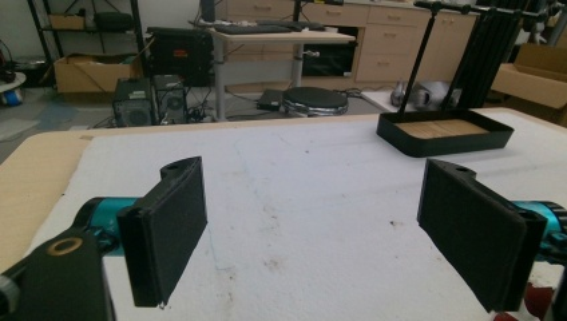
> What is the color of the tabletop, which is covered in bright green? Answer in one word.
White
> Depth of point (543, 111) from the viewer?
173.1 centimetres.
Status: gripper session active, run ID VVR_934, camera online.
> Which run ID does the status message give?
The run ID is VVR_934.
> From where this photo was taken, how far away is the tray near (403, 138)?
Close to 41.1 centimetres.
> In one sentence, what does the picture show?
It shows an open gripper above a white-topped table in a cluttered workroom, with a black tray-like object near the table's far right side.
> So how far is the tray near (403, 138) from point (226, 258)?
Roughly 30.3 centimetres.
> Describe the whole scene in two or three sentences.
Two black gripper fingers with teal parts are held open over a table with a white, slightly marked surface. A black tray-like object with a brown inside and upright black rods sits toward the far right of the table. Behind it is a cluttered room with cardboard boxes, drawers and assorted equipment.
